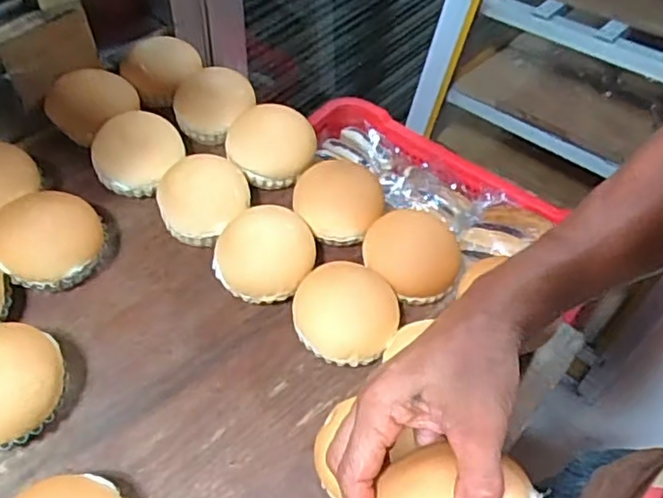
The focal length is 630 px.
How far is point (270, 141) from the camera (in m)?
0.647
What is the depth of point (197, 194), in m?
0.605
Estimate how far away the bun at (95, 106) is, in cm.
68.0
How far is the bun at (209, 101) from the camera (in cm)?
71.1
